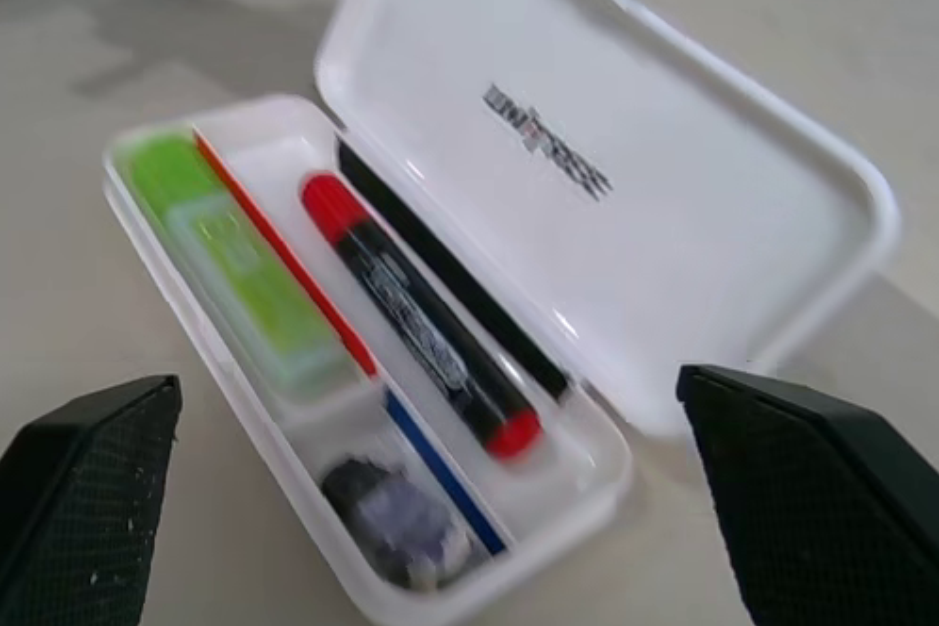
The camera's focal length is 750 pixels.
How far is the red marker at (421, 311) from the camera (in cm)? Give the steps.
Physical size ~ 1.6 cm
Endpoints: (397, 331), (438, 298)
Size in the image = sqrt((438 - 397)**2 + (331 - 298)**2) = 53 px
Depth = focal length * physical size / size in the image = 750 * 1.6 / 53 = 22.6 cm
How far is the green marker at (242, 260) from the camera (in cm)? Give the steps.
Physical size ~ 2.6 cm
Endpoints: (203, 289), (267, 242)
Size in the image = sqrt((267 - 203)**2 + (289 - 242)**2) = 79 px
Depth = focal length * physical size / size in the image = 750 * 2.6 / 79 = 24.7 cm
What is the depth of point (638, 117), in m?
0.207
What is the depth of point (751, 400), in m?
0.085
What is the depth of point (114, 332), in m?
0.229
